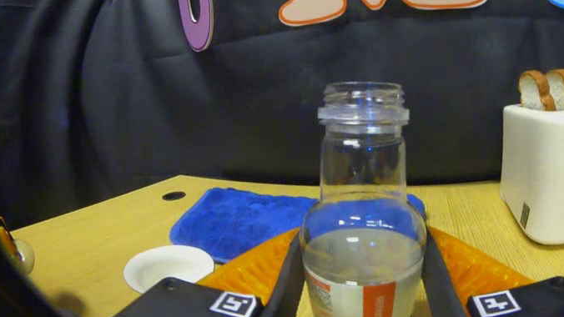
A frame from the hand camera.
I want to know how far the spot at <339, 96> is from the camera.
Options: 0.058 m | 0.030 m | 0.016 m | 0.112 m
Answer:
0.112 m
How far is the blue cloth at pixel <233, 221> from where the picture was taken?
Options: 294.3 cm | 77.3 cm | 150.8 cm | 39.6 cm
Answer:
39.6 cm
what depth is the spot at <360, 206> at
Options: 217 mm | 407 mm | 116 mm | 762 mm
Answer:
116 mm
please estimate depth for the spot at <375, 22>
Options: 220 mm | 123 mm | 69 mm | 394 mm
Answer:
394 mm
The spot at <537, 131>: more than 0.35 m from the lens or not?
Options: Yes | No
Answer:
No
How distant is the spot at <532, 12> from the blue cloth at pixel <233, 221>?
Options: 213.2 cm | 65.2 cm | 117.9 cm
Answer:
65.2 cm
